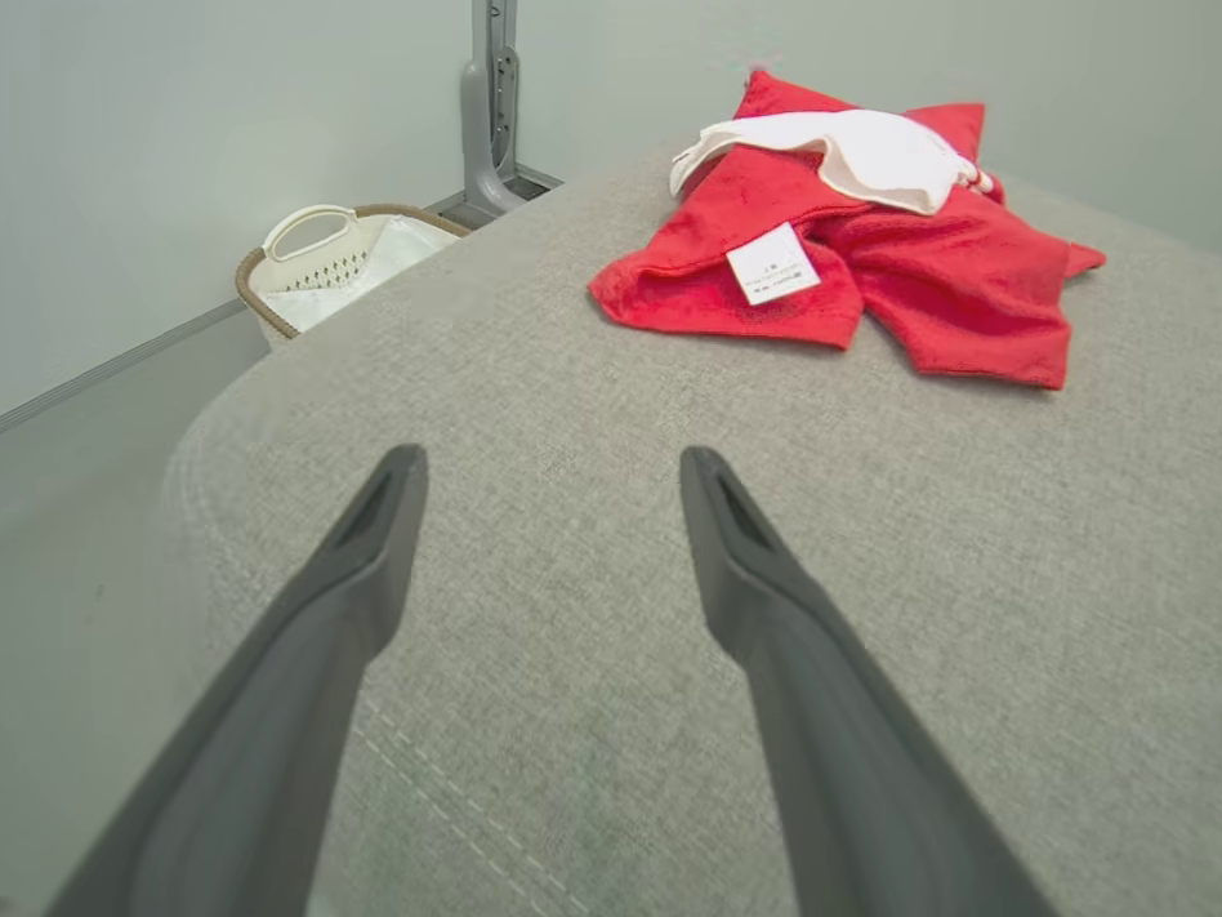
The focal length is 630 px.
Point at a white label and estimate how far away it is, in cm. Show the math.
Position in the image: (772, 267)
Edges: (741, 284), (804, 252)
Size in pixels = √((804 − 741)² + (284 − 252)²) = 71 px
Actual size ≈ 2.6 cm
Distance = focal length × actual size / size in pixels = 630 × 2.6 / 71 = 23.1 cm
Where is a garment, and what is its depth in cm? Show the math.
Position in the image: (955, 274)
Edges: (660, 230), (1060, 293)
Size in pixels = √((1060 − 660)² + (293 − 230)²) = 405 px
Actual size ≈ 15.3 cm
Distance = focal length × actual size / size in pixels = 630 × 15.3 / 405 = 23.8 cm
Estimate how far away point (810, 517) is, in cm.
19.5
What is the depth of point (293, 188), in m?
0.646
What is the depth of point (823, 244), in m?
0.257
